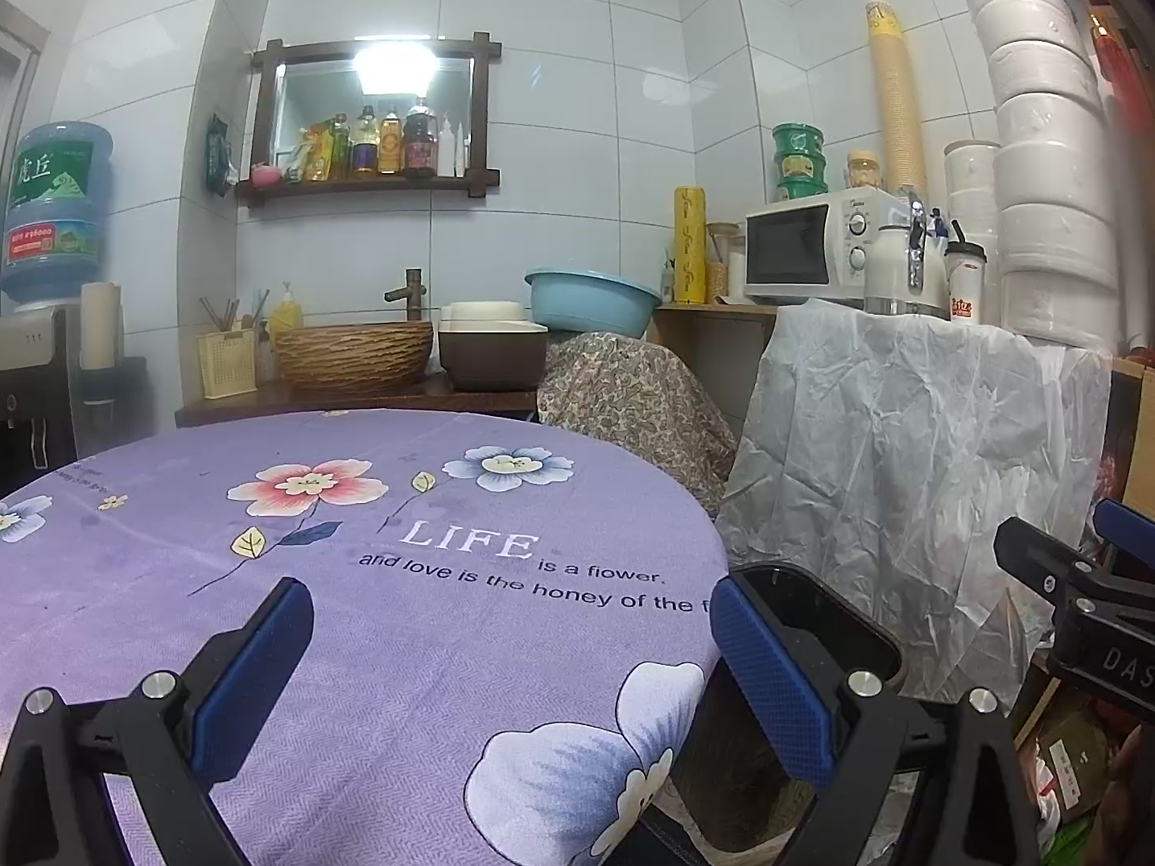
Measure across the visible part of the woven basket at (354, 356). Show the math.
Actual span ≈ 14.6 cm
Opposite edges: (352, 324), (357, 394)
Span in pixels = sqrt((357 - 352)^2 + (394 - 324)^2) = 70 px
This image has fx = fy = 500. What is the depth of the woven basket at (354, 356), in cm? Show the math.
Distance = focal length * actual span / span in pixels = 500 * 14.6 / 70 = 104.3 cm
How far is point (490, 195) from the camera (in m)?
1.342
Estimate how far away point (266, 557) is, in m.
0.315
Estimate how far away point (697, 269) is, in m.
1.302
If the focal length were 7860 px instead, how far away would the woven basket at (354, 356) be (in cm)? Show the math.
Distance = focal length * actual span / span in pixels = 7860 * 14.6 / 70 = 1639.4 cm
